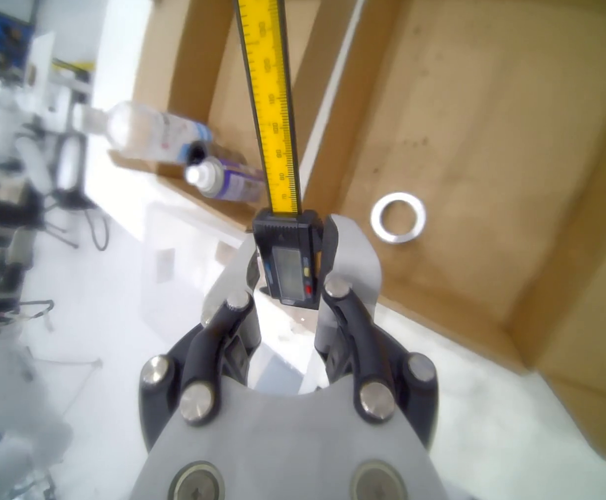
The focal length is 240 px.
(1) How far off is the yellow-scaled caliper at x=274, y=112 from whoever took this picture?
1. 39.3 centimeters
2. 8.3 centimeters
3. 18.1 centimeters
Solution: 2
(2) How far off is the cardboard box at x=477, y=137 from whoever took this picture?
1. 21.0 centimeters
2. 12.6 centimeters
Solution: 1
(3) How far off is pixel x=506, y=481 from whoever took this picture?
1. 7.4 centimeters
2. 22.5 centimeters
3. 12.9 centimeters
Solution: 2
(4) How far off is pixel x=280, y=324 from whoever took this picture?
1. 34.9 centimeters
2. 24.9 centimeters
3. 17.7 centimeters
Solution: 1
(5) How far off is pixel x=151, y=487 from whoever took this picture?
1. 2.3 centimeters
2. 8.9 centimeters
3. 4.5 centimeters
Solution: 3
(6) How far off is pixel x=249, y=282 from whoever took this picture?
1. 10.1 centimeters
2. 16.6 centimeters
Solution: 1
